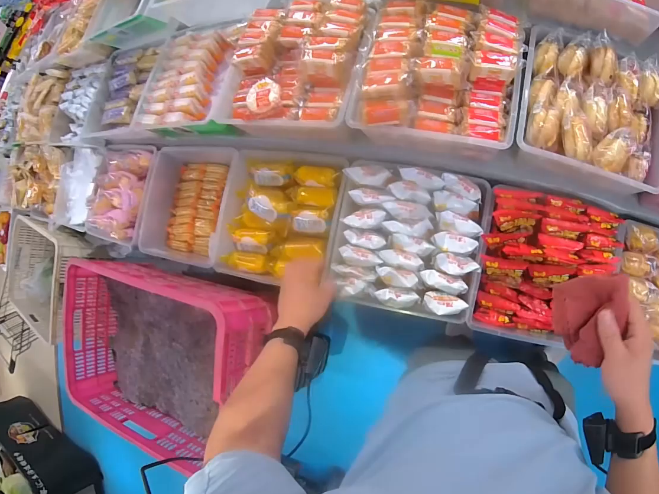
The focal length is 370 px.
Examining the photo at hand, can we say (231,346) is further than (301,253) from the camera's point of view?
No

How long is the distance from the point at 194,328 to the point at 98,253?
2.529 feet

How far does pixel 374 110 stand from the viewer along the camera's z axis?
582 mm

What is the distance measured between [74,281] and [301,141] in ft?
2.42

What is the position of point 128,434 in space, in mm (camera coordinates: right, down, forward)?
(-547, 451, 747)

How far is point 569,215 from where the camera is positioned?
594 mm

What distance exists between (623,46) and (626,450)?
0.76m

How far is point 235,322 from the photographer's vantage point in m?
0.69

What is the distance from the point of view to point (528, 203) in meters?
0.61

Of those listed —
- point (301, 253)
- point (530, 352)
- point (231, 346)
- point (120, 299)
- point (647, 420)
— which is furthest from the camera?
point (530, 352)

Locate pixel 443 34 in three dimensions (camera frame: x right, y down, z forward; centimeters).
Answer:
(18.6, -40.0, 56.6)

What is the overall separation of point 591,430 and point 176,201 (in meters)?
1.13

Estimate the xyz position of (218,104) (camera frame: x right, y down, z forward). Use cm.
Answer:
(-26.2, -32.2, 75.6)

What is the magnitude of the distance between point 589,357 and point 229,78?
840 millimetres

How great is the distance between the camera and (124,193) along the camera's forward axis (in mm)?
962

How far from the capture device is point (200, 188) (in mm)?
1004

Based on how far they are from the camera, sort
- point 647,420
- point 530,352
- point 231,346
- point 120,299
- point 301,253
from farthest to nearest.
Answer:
point 530,352, point 120,299, point 301,253, point 231,346, point 647,420

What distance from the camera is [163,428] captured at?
809 millimetres

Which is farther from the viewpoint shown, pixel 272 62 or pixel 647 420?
pixel 272 62

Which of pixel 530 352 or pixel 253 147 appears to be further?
pixel 530 352

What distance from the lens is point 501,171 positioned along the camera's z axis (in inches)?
27.58

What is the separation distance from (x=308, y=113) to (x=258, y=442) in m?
0.58

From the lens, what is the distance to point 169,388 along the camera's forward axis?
2.884 ft
